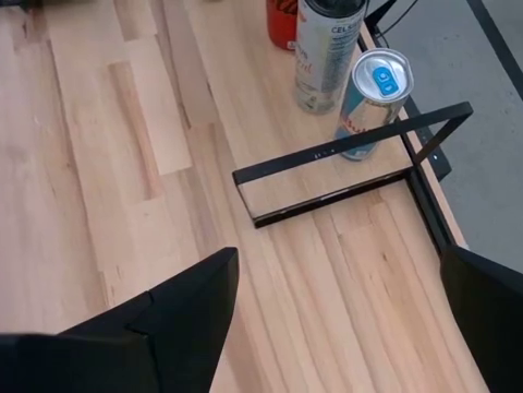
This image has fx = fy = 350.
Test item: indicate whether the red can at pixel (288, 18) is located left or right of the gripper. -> left
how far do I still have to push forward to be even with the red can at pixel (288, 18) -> 33 cm
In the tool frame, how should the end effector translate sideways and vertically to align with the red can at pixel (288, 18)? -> left 4 cm, up 11 cm
